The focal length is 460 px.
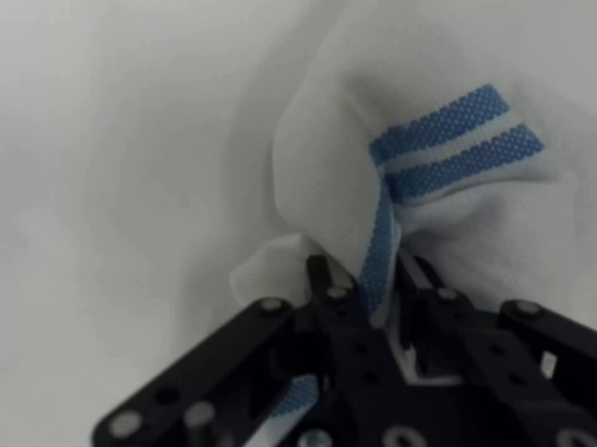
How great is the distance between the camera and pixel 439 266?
6.36 inches

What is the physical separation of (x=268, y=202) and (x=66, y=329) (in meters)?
0.114

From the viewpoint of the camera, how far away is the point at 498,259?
15.2 centimetres

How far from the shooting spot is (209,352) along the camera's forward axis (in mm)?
100

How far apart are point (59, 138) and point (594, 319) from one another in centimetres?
21.7

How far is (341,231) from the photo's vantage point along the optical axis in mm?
154

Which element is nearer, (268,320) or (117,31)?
(268,320)

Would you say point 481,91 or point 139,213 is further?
point 139,213

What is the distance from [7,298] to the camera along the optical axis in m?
0.203

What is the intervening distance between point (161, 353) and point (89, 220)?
6.7cm

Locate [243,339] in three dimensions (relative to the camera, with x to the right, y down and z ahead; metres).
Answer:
(-0.013, 0.027, 0.105)

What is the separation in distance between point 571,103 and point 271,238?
116mm

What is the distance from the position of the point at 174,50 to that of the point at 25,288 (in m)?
0.126

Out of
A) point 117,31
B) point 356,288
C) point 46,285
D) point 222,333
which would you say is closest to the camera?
point 222,333

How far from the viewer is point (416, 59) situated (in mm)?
143

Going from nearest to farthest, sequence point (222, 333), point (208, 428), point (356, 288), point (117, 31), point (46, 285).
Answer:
point (208, 428) → point (222, 333) → point (356, 288) → point (117, 31) → point (46, 285)

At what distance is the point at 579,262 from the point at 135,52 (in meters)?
0.179

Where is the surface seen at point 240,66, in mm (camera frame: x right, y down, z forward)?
(-21, -57, 165)

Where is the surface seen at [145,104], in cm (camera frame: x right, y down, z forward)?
(-5.8, -4.5, 17.2)

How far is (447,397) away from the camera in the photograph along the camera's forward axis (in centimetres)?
9.4

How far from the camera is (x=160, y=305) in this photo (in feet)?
0.643

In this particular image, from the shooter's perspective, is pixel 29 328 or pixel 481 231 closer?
pixel 481 231

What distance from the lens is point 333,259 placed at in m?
0.156
